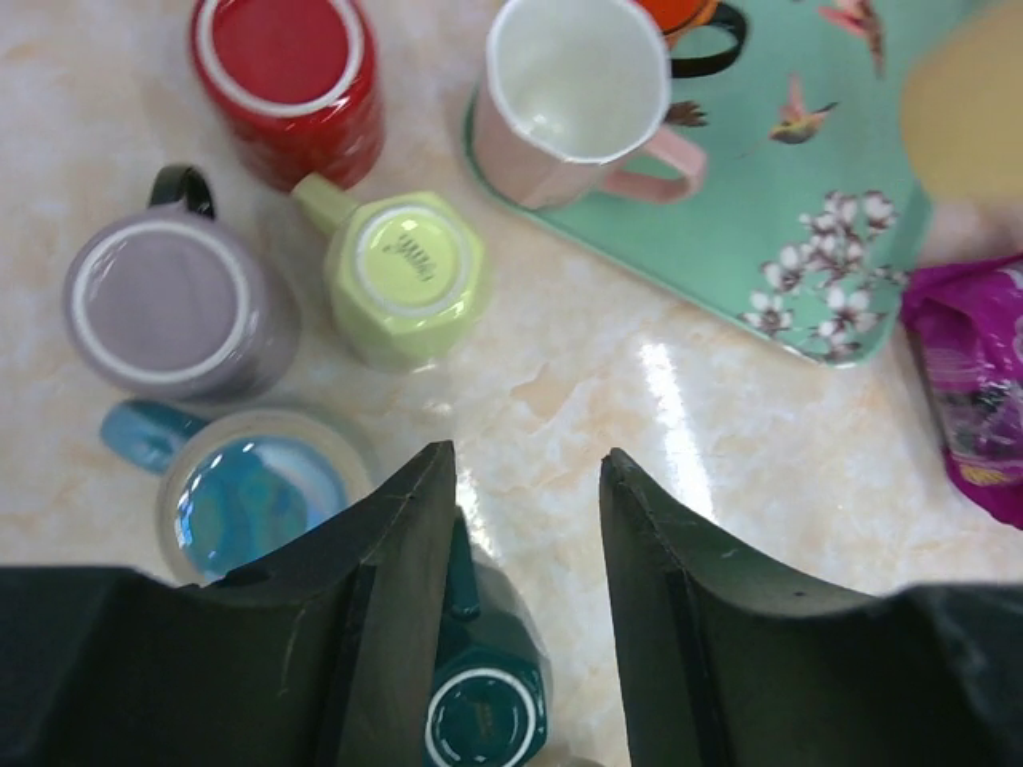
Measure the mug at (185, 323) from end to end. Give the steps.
Actual size ≈ 9.1 cm
Edges: (110, 225), (241, 395)
Size in pixels = √((241 - 110)² + (395 - 225)²) = 215 px
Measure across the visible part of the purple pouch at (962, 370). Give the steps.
Actual size ≈ 15.4 cm
Edges: (962, 264), (962, 491)
Size in pixels = 491 - 264 = 227 px
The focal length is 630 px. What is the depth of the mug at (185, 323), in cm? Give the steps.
Distance = focal length × actual size / size in pixels = 630 × 9.1 / 215 = 26.7 cm
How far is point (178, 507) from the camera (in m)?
0.237
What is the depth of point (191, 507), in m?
0.239
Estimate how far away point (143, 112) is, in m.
0.344
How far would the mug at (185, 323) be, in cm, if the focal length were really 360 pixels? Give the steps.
Distance = focal length × actual size / size in pixels = 360 × 9.1 / 215 = 15.2 cm
